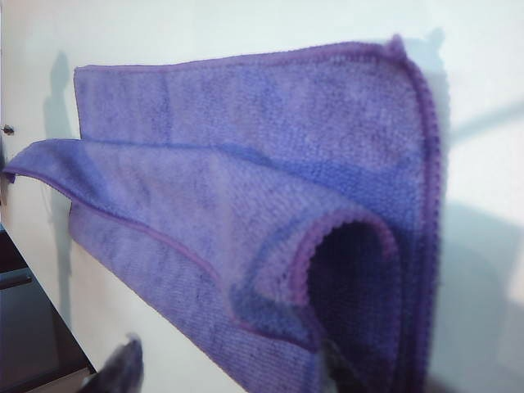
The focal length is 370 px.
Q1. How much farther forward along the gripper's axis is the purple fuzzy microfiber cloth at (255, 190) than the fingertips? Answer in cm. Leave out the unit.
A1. 5.2

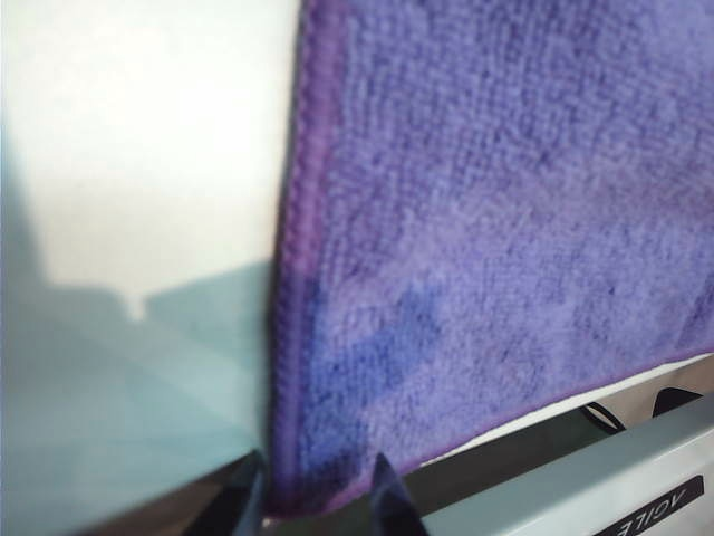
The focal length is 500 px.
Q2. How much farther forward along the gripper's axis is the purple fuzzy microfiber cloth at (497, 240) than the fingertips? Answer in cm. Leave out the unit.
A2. 3.3

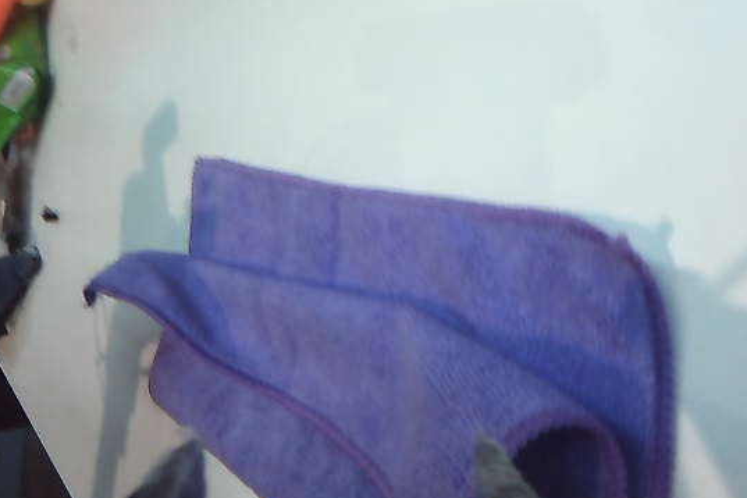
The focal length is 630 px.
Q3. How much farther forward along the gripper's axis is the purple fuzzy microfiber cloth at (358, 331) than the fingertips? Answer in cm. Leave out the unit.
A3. 11.4

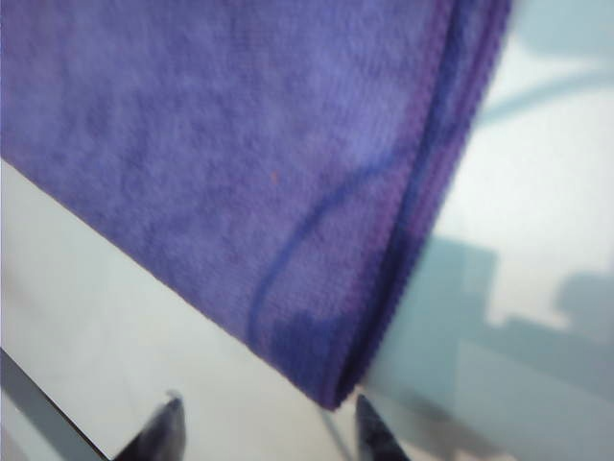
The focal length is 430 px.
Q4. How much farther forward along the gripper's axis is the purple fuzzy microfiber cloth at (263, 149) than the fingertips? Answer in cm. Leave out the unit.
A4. 6.2

